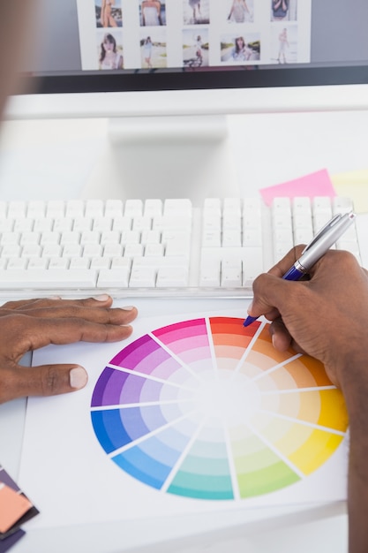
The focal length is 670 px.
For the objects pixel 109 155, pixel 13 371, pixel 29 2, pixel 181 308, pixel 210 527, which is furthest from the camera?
pixel 109 155

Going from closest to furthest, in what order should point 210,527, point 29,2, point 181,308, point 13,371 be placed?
point 29,2 → point 210,527 → point 13,371 → point 181,308

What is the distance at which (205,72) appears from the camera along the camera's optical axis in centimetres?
76

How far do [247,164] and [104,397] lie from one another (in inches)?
16.4

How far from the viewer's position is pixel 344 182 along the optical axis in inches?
32.2

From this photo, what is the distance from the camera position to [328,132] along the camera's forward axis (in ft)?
2.97

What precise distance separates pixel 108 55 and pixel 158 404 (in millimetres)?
415

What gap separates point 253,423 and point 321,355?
0.09 m

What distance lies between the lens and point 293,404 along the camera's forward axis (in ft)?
1.77

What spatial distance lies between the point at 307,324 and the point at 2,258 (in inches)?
12.9

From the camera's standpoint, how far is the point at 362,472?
47 centimetres

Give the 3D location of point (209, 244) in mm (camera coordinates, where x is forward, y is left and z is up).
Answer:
(704, -27, 34)

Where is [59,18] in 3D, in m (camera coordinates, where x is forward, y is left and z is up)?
(0.74, 0.14, 0.29)

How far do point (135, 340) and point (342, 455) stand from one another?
0.22 meters

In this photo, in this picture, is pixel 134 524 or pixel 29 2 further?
pixel 134 524

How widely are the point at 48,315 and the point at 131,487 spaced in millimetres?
212

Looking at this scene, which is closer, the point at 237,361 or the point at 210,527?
the point at 210,527

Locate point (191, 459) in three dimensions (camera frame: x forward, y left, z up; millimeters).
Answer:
(495, -5, -136)

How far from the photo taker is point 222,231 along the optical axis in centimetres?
72

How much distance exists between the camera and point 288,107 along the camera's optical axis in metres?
0.77

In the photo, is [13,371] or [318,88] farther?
[318,88]

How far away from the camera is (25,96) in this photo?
799 millimetres

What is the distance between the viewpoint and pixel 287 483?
0.48 metres
